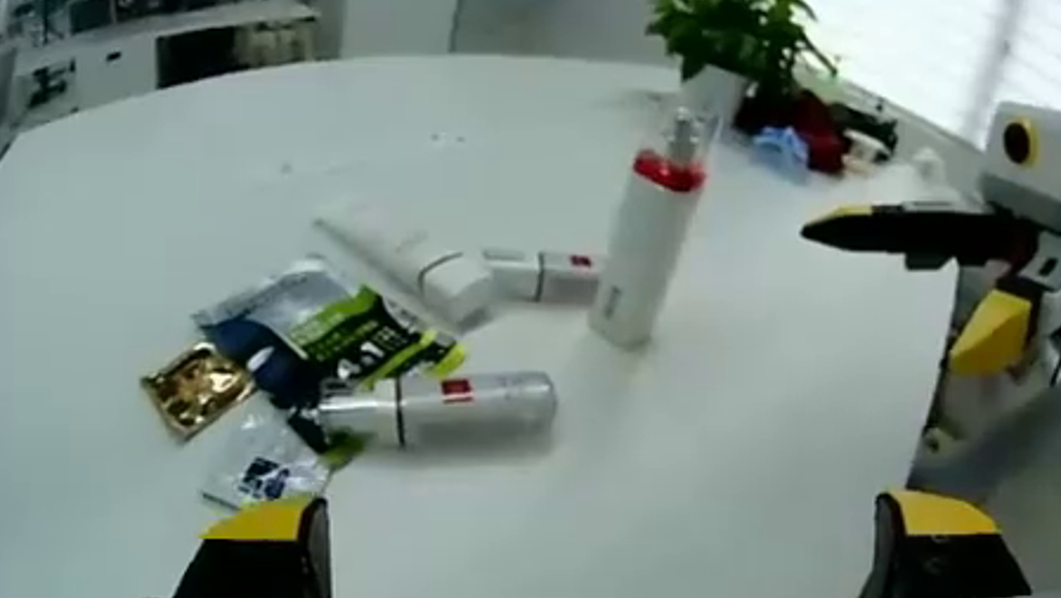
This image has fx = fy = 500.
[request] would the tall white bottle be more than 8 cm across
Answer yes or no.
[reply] No
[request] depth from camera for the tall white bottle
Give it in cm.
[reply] 28.0 cm
